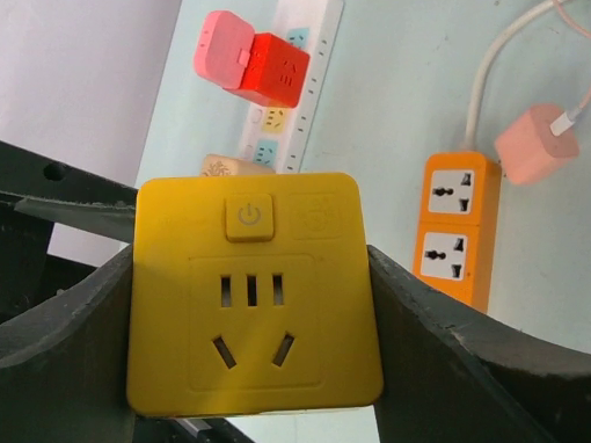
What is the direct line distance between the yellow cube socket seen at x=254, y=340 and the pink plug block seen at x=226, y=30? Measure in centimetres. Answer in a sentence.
The 3D distance between the yellow cube socket seen at x=254, y=340 and the pink plug block seen at x=226, y=30 comes to 40.2 centimetres.

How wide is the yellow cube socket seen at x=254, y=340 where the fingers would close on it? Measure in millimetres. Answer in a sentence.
The yellow cube socket seen at x=254, y=340 is approximately 55 millimetres in width.

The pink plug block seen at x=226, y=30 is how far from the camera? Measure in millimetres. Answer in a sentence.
From the viewpoint of this photo, the pink plug block seen at x=226, y=30 is 467 millimetres away.

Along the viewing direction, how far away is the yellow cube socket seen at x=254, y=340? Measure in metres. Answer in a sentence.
The distance between the lens and the yellow cube socket seen at x=254, y=340 is 0.113 metres.

